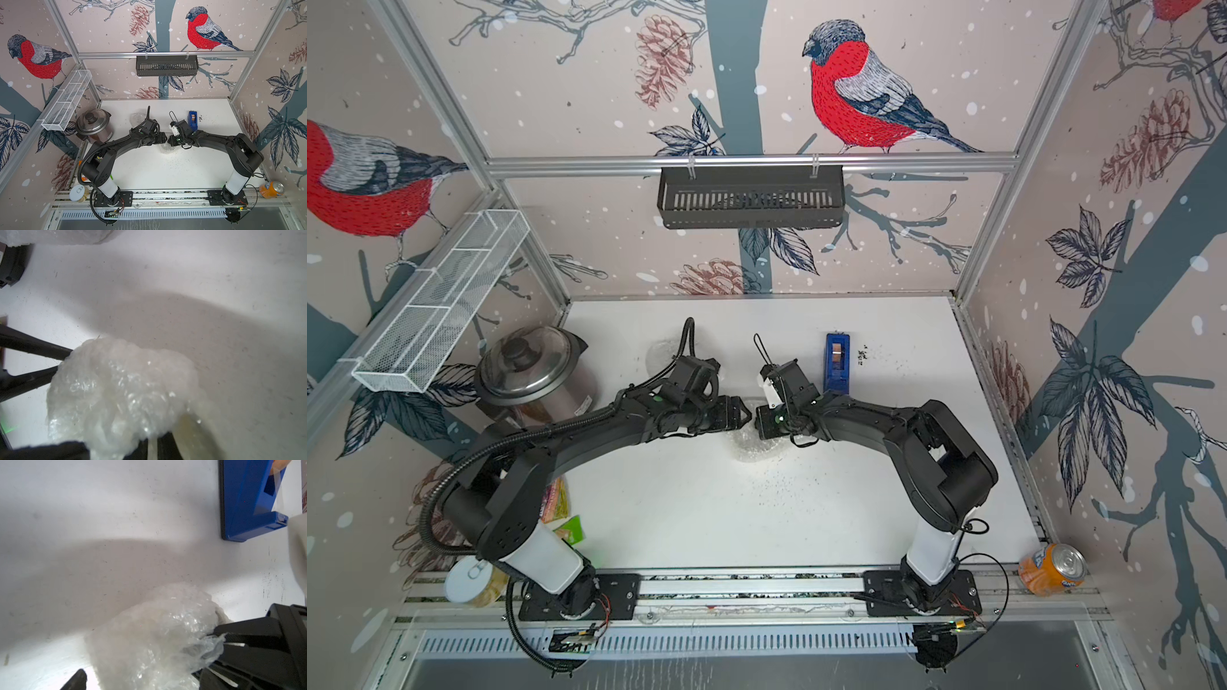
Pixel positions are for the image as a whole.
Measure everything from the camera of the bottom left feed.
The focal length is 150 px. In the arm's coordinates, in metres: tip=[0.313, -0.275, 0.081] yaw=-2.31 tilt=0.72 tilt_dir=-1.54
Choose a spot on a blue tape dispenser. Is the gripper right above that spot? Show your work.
Blue tape dispenser: pixel (248, 503)
Where the gripper would land: (108, 645)
Gap right in the picture ~ 0.182 m
Gap up in the picture ~ 0.163 m
Picture right, in the arm's axes = (cos(yaw), sin(yaw)) = (cos(-2.31), sin(-2.31)) = (-0.674, -0.739)
Picture up, in the arm's axes = (-sin(yaw), cos(yaw)) = (0.739, -0.674)
Move = gap right * picture right + gap up * picture up = 0.182 * (-0.674, -0.739) + 0.163 * (0.739, -0.674) = (-0.002, -0.244) m
Goal = tip + move = (0.313, -0.275) + (-0.002, -0.244) = (0.311, -0.519) m
Distance to move = sqrt((-0.002)**2 + (-0.244)**2) = 0.244 m
Lined up (within 0.02 m)? 0.244 >= 0.02, so no
